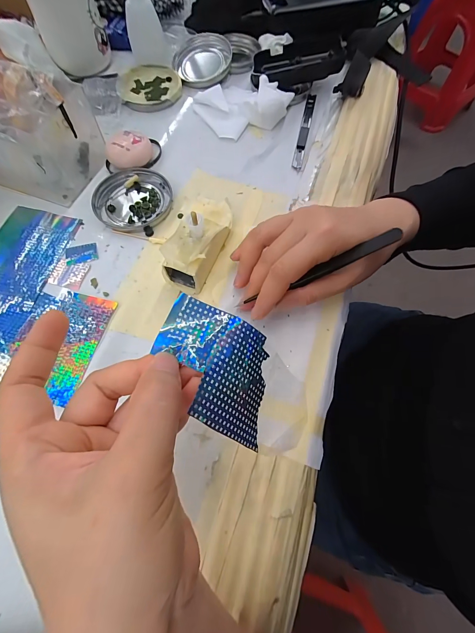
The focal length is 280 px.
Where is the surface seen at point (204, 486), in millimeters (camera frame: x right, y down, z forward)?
(-24, 121, 202)

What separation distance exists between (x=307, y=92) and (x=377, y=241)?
0.921 feet

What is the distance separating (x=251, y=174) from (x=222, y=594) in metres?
0.357

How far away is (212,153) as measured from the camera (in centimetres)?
32.6

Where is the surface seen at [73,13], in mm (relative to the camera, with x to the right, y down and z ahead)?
(-189, -349, 325)

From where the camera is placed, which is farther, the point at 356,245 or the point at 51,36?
the point at 51,36

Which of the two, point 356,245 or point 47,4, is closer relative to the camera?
point 356,245

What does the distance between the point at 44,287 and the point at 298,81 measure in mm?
382

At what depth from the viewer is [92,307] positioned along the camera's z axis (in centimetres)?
25.0

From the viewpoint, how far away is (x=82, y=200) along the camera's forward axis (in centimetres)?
29.7

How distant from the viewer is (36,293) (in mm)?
255

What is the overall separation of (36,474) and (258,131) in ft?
1.237

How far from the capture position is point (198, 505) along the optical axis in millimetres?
194

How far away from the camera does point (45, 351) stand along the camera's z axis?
0.471 ft

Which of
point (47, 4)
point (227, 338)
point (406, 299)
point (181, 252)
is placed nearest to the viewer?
point (227, 338)

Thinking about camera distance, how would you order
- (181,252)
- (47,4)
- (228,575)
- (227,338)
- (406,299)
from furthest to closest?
(406,299), (47,4), (181,252), (228,575), (227,338)

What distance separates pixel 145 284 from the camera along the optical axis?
0.855ft

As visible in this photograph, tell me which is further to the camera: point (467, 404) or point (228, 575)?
point (467, 404)

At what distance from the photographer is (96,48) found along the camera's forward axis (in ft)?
1.178

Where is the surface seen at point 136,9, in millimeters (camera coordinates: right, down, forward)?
(-122, -370, 340)

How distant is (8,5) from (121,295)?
1.501 feet

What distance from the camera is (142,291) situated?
0.258m

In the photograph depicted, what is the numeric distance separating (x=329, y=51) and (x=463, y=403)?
0.427m
